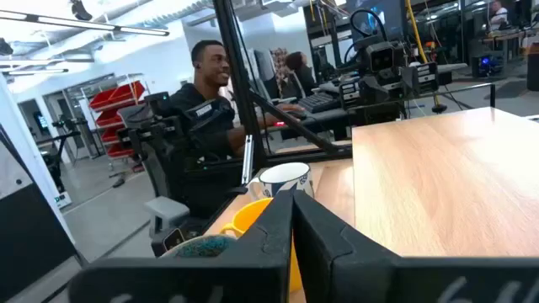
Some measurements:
> For alignment with the mug seen at (249, 213), is a left correction of the hand required? (yes/no)
yes
> Ignoring left-right and up-down, how far ahead of the fingers along the gripper's pointing direction is the mug seen at (249, 213)?
0.231 metres
> Am I supposed to move up or down in my camera frame to point at the mug seen at (249, 213)?
down
